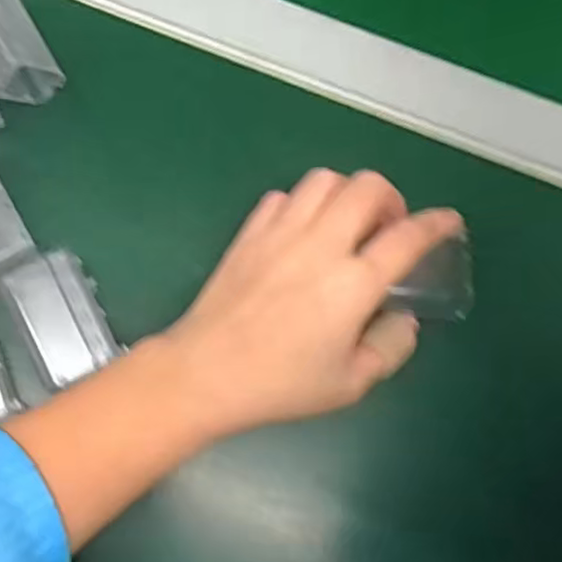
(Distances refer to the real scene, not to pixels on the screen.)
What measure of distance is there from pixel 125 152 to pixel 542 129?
0.208 m

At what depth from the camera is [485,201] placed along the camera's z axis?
0.377 metres

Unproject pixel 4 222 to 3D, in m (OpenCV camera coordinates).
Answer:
(-0.122, -0.026, 0.269)

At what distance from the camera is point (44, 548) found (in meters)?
0.220

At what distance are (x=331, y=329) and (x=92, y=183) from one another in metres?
0.144

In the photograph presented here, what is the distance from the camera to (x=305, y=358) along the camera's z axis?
266 millimetres

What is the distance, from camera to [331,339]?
271 mm

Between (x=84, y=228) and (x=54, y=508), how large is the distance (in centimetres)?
14.6

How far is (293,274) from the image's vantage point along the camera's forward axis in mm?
279

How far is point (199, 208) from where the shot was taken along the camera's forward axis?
0.345 m

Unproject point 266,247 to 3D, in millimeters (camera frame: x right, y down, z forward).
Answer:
(-10, -13, 293)

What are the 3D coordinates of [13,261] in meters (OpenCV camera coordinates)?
(-0.121, -0.009, 0.275)

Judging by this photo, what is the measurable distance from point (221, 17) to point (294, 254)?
14.3 centimetres

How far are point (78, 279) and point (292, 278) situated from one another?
94mm

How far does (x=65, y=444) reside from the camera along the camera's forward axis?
23.5cm

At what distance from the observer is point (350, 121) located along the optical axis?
359mm

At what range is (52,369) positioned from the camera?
10.53 inches
